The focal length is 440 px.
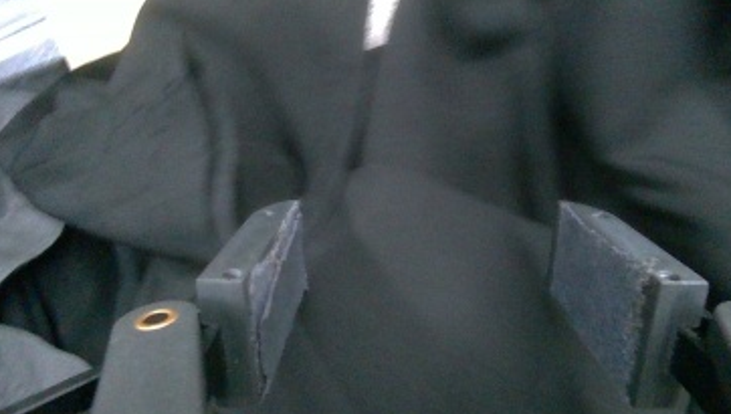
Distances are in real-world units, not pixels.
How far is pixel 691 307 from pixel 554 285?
3.7 centimetres

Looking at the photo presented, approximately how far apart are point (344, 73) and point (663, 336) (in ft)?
0.554

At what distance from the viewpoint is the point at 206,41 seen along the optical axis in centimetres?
21.6

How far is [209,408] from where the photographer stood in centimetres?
5.3

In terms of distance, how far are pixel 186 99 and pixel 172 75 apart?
1.6 centimetres

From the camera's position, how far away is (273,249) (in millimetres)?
80

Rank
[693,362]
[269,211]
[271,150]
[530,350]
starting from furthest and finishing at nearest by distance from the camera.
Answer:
[271,150]
[530,350]
[269,211]
[693,362]

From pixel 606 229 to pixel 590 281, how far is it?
0.011m

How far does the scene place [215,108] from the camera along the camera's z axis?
0.682ft

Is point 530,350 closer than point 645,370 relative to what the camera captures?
No

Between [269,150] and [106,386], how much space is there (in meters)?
0.155

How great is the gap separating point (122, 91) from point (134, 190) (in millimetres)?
55

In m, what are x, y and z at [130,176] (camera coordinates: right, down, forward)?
(-0.104, -0.014, 0.199)

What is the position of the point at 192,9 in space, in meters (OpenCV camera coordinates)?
(-0.085, -0.098, 0.218)

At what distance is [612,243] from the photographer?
0.079 metres

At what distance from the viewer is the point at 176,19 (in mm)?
221

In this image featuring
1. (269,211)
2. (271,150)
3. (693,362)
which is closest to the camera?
(693,362)

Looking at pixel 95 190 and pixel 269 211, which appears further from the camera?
pixel 95 190

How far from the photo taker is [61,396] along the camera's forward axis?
6.4 centimetres

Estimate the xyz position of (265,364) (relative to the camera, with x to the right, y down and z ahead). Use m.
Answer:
(-0.017, 0.027, 0.076)

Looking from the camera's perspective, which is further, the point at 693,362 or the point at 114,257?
the point at 114,257

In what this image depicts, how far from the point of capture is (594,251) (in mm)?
83

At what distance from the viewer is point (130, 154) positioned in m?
0.203
